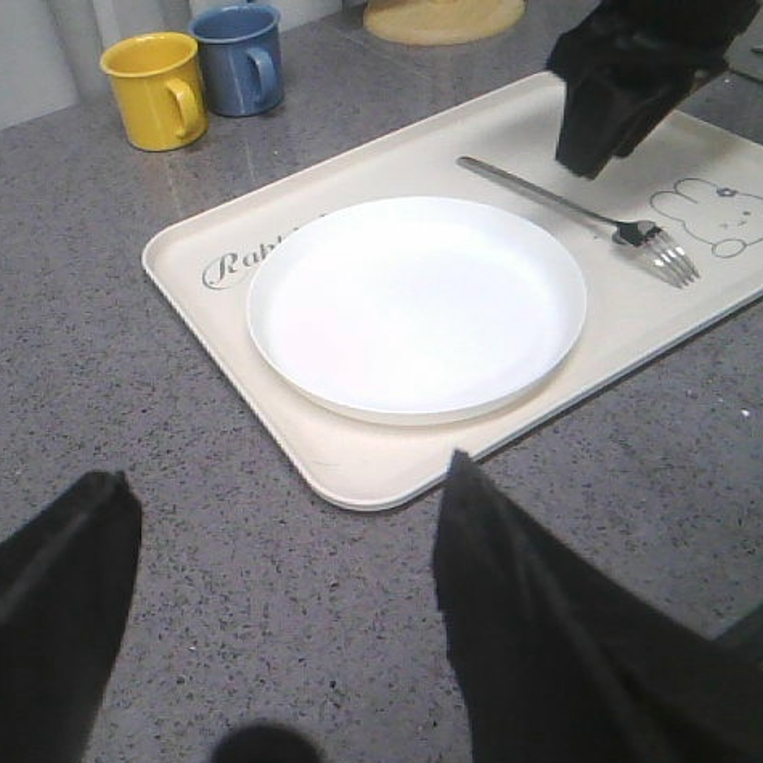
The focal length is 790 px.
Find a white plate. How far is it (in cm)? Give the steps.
Location: (408, 312)
Opposite edges: (248, 311), (585, 311)
Size in pixels = 585 - 248 = 337 px
True size ≈ 18.1 cm
Distance from the camera = focal length * true size / size in pixels = 790 * 18.1 / 337 = 42.4 cm
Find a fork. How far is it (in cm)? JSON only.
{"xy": [669, 257], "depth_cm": 44.8}
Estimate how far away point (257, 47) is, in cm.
60.7
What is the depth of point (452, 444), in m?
0.374
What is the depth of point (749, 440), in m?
0.356
